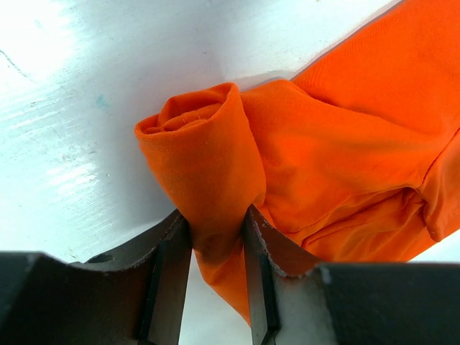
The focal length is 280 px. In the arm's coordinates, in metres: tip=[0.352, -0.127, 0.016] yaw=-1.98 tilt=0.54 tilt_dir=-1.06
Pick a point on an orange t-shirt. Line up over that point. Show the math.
Orange t-shirt: at (342, 151)
Spot straight below the gripper: (217, 207)
Offset right in the image ≈ 0.073 m
Offset up in the image ≈ 0.024 m
Image right, in the arm's axes = (cos(yaw), sin(yaw)) = (cos(-1.98), sin(-1.98)) = (-0.398, -0.917)
Image up, in the arm's axes = (-sin(yaw), cos(yaw)) = (0.917, -0.398)
Move = offset right · image right + offset up · image up = 0.073 · (-0.398, -0.917) + 0.024 · (0.917, -0.398) = (-0.007, -0.076) m
Target = tip + move = (0.352, -0.127) + (-0.007, -0.076) = (0.345, -0.203) m
Length of the move = √((-0.007)² + (-0.076)²) = 0.076 m
Lined up before the move (within 0.02 m)? 0.076 ≥ 0.02, so no
